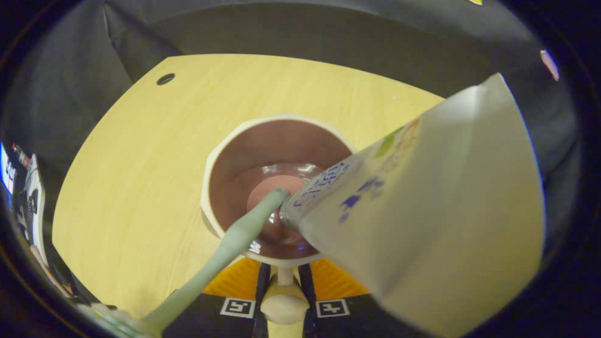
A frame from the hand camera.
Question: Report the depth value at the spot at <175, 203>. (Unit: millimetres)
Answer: ~237 millimeters

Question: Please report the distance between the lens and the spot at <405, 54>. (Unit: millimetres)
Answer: ~314 millimeters

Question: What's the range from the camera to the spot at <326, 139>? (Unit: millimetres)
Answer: ~116 millimeters

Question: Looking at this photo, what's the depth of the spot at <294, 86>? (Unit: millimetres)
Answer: ~364 millimeters

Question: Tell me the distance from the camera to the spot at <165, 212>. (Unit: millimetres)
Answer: ~229 millimeters

